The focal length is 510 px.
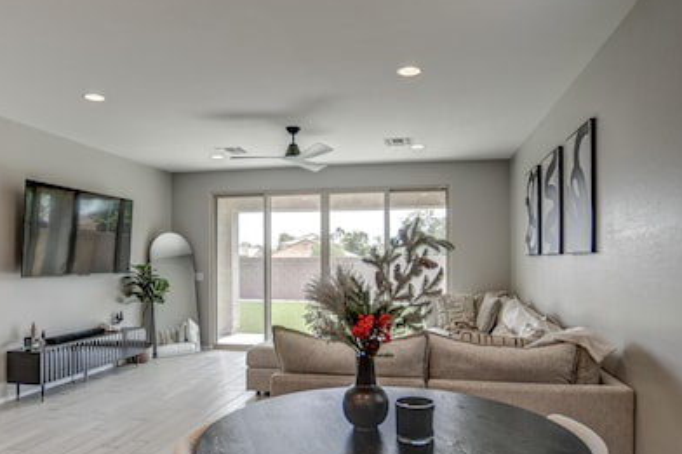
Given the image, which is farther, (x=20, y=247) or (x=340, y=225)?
(x=340, y=225)

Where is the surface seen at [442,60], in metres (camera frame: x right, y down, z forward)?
(0.68, -1.11, 3.50)

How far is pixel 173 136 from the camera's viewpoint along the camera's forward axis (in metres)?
5.56

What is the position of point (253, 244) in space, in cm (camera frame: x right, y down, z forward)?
(-136, 28, 784)

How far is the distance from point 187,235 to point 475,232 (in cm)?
433

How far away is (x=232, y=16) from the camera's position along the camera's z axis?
9.31ft

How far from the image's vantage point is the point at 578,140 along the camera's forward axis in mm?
3687

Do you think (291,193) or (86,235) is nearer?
(86,235)

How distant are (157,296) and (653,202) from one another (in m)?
5.99

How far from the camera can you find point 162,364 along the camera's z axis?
652 cm

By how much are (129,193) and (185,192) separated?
1.15 metres

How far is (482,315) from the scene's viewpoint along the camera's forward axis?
6123mm

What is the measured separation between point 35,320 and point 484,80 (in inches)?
193

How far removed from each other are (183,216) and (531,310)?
5.33 m

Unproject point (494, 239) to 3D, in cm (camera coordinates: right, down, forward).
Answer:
(212, 18, 711)

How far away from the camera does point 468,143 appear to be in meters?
6.11

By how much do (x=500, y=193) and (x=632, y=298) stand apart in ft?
14.8

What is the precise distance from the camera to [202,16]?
2834 mm

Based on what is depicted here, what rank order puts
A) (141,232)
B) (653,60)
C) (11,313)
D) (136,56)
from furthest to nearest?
1. (141,232)
2. (11,313)
3. (136,56)
4. (653,60)

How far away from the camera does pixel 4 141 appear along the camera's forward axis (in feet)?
16.1

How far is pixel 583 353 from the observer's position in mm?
2864

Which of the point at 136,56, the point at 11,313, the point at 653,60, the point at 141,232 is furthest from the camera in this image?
the point at 141,232
